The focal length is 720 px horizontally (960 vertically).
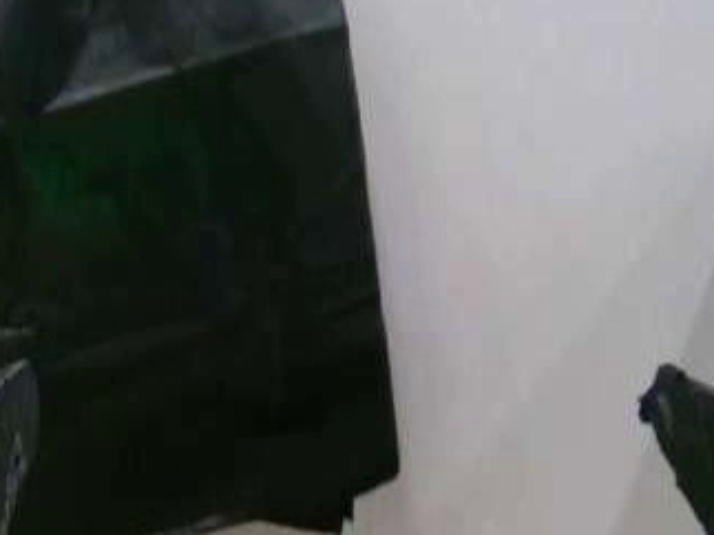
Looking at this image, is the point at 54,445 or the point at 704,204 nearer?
the point at 54,445

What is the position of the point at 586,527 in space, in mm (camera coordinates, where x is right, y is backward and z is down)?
(189, -613, 163)

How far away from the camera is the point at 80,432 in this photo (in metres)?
0.473

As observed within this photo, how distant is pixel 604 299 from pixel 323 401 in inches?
8.98

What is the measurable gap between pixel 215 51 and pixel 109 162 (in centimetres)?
8.4

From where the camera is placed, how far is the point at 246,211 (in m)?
0.473

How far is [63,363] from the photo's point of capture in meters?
0.461

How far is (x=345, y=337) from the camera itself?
0.487 m

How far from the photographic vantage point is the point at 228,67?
0.452m

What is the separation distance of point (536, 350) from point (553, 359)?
0.016 meters

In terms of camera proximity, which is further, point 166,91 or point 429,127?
point 429,127

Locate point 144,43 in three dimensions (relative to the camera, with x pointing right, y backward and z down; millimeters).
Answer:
(-131, -440, -103)

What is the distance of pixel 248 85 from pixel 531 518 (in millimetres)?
354

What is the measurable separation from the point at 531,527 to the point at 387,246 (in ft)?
0.726

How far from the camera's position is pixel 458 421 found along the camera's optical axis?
57.9 centimetres

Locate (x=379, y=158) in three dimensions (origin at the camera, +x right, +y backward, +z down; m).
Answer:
(0.013, -0.531, -0.058)

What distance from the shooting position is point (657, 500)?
2.017 ft

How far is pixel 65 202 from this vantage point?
0.443 m

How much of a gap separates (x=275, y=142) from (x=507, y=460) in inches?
10.94

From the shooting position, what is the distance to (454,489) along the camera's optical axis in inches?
23.27
